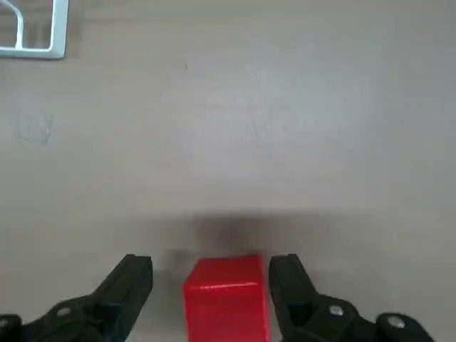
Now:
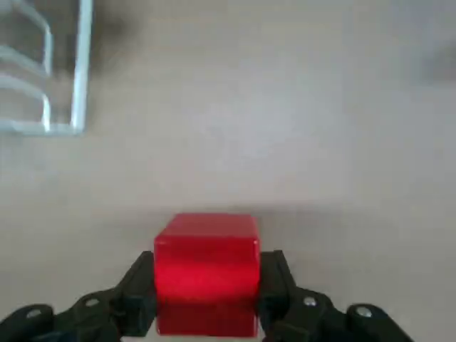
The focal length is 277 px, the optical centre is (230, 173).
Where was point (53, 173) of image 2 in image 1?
[29, 107]
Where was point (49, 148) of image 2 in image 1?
[25, 78]
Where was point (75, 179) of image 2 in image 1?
[56, 113]
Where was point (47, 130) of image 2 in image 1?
[22, 54]
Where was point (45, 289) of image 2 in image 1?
[18, 245]
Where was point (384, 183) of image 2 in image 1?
[431, 116]
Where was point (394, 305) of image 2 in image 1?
[444, 269]
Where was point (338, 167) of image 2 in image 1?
[373, 96]
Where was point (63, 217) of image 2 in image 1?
[40, 159]
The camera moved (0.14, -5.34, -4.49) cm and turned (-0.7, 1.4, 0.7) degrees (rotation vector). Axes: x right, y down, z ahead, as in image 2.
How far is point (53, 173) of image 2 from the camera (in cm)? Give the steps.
In image 1: (29, 107)
Lens distortion: small
Corrected for the turn = (29, 107) rotated by (0.7, -1.4, -0.7) degrees = (17, 105)
Shift in y = 105 - 173 = -68 px
Pixels from centre = 105 - 173 = -68 px
Depth = (focal length * move down - pixels from centre * move ahead) / shift = (277 * (-5.34) - (-68) * (-4.49)) / (-68) = (-1479.18 - 305.32) / (-68) = -1784.5 / (-68) = 26.2 cm
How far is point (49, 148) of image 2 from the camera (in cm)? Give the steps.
In image 1: (25, 78)
Lens distortion: small
Corrected for the turn = (25, 78) rotated by (0.7, -1.4, -0.7) degrees = (12, 75)
Shift in y = 75 - 148 = -73 px
Pixels from centre = 75 - 173 = -98 px
Depth = (focal length * move down - pixels from centre * move ahead) / shift = (277 * (-5.34) - (-98) * (-4.49)) / (-73) = (-1479.18 - 440.02) / (-73) = -1919.2 / (-73) = 26.3 cm
